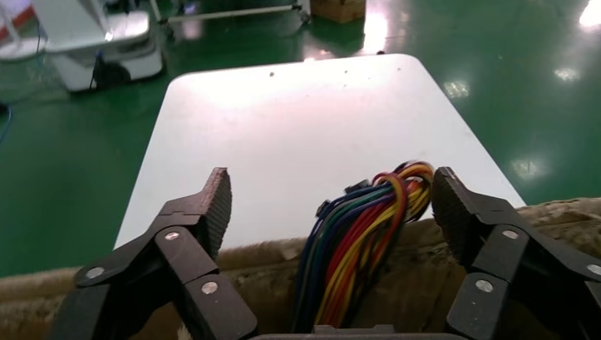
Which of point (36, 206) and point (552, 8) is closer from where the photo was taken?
point (36, 206)

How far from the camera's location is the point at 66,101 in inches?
84.38

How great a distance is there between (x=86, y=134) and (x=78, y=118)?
187 millimetres

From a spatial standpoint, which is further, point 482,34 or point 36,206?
point 482,34

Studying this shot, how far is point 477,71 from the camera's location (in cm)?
215.8

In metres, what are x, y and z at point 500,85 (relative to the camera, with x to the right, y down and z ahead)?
(1.145, -0.486, 2.038)

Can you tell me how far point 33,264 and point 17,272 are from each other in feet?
0.174

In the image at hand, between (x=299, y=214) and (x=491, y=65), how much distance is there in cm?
217.3

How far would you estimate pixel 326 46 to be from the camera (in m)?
2.473

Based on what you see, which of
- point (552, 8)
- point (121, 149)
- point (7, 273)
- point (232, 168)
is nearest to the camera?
point (232, 168)

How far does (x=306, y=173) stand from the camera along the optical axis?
1.930ft

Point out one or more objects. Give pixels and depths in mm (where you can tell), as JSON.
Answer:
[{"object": "white table", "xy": [301, 127], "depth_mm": 680}, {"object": "brown cardboard crate", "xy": [534, 218]}]

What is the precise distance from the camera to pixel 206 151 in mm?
643

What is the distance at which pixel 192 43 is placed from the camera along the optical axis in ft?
8.616

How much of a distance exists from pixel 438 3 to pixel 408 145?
282.5 centimetres

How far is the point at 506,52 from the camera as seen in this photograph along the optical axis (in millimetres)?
2292

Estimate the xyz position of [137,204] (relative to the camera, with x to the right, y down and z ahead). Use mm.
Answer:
(-249, 53, 558)

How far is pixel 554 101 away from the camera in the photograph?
1898 mm
